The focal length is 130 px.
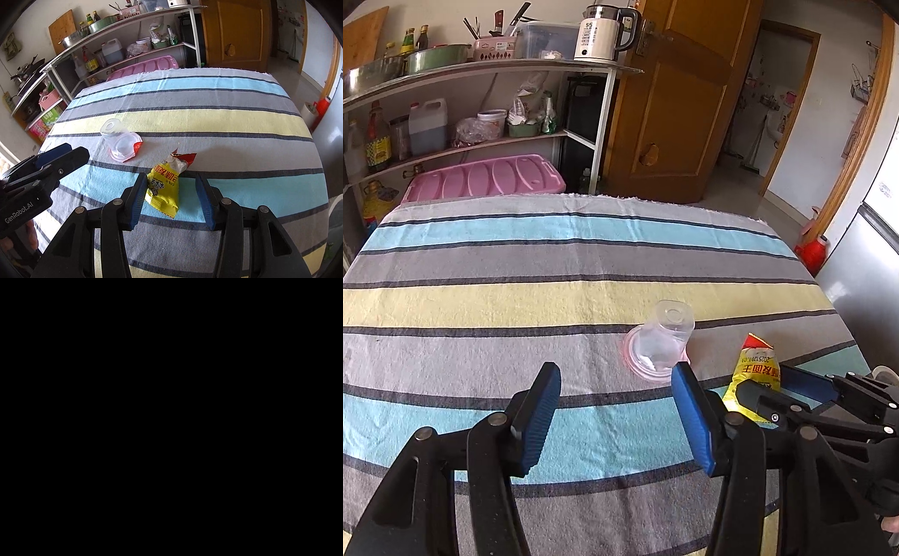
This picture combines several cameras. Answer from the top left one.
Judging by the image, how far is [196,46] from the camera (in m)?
0.715

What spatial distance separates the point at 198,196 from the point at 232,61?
1.260 m

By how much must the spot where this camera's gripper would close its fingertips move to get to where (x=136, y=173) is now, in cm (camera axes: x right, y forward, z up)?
(-4.0, 1.4, 0.2)

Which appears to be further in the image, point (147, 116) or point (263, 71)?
point (263, 71)

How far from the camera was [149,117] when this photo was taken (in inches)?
7.62

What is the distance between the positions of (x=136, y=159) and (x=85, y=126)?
15.5 centimetres

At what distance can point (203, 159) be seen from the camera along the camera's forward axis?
0.452 ft

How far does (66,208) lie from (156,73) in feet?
1.068

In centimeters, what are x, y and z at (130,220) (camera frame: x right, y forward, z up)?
(-2.3, 6.5, -4.5)

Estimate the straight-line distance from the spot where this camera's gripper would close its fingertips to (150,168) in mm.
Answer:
29

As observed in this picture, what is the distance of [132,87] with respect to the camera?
0.270m

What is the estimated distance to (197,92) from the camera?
0.211 metres

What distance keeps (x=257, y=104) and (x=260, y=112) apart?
0.021 m

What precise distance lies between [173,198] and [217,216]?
46 millimetres

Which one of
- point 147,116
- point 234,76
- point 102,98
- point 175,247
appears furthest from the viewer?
point 102,98

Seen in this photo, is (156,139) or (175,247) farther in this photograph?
(156,139)

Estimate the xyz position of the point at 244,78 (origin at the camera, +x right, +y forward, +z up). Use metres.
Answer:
(0.154, 0.218, 0.137)

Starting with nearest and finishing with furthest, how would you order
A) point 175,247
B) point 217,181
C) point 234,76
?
point 175,247 → point 217,181 → point 234,76

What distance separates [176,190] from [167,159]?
0.029 metres

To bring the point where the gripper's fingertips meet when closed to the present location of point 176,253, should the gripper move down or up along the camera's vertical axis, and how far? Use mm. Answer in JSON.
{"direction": "down", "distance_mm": 62}

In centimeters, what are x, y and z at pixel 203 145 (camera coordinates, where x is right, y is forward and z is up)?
(3.8, 14.8, -0.2)

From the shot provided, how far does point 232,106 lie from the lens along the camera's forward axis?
176 millimetres

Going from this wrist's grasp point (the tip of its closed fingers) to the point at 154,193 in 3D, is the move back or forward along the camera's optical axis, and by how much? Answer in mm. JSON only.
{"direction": "back", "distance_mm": 21}

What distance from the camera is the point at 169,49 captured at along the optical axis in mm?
948

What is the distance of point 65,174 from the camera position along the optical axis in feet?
0.286

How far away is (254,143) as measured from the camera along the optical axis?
5.31 inches

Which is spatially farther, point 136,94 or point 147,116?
point 136,94
